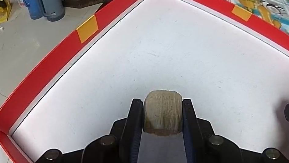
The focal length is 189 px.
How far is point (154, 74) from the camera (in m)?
0.16
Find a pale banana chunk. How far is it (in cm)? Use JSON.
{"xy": [163, 116], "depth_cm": 10.1}
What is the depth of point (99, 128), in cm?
12.5
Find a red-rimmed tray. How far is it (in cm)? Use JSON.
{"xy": [115, 7], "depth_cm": 18.3}
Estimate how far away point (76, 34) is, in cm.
14.7
